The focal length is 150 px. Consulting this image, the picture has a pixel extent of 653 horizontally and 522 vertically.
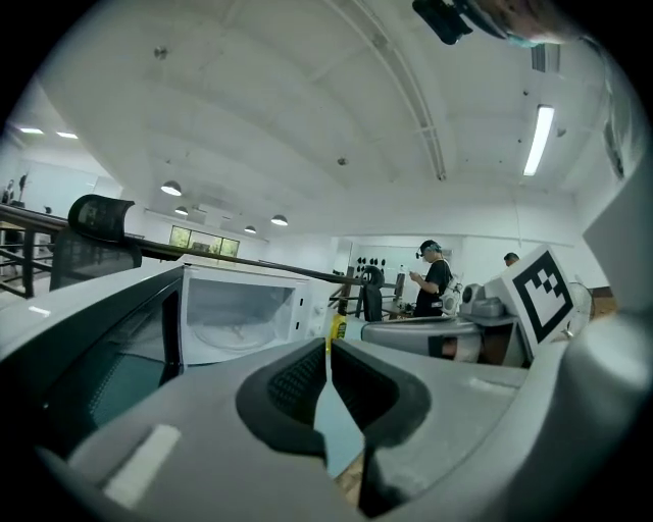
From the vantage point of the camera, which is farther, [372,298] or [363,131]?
[363,131]

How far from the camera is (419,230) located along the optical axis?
292.0cm

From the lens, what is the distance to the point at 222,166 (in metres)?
3.165

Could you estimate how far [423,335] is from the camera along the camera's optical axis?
102 millimetres

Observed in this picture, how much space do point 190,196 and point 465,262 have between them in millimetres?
7782

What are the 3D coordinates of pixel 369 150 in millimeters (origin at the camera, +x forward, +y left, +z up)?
(2640, -836, 2257)

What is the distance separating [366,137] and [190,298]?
10.900 ft

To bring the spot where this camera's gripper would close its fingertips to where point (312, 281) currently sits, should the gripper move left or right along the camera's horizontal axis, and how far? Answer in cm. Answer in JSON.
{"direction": "left", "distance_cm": 5.5}

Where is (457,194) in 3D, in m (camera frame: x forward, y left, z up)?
(2.450, -2.640, 1.400)

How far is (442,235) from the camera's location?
8.698 feet

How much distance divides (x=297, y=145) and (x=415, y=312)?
3647 mm

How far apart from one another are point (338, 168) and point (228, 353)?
395.7cm

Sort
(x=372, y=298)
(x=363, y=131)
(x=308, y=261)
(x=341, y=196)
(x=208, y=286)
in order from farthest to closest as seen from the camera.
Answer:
(x=308, y=261)
(x=341, y=196)
(x=363, y=131)
(x=372, y=298)
(x=208, y=286)

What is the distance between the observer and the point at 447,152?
1.968 m

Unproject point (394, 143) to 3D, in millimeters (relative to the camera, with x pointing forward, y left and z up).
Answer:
(2308, -1225, 2217)

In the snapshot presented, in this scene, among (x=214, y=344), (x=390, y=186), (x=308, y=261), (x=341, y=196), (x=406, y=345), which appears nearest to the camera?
(x=406, y=345)

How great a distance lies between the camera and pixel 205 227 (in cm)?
472.5

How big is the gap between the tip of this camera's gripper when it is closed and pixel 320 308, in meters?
0.376

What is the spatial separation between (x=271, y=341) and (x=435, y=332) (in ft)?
1.453

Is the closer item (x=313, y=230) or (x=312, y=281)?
(x=312, y=281)

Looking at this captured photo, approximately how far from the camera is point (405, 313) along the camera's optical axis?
5.284ft

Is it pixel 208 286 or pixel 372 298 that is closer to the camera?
pixel 208 286

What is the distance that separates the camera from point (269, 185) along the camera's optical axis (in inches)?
158.63

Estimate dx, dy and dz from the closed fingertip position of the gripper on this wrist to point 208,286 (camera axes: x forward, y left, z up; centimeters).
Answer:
(36.5, 44.1, -3.5)

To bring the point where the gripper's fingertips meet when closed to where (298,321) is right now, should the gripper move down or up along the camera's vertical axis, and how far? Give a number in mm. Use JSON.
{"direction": "down", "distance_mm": 132}

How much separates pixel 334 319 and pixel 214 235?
6.212 metres

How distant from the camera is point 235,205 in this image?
4881 millimetres
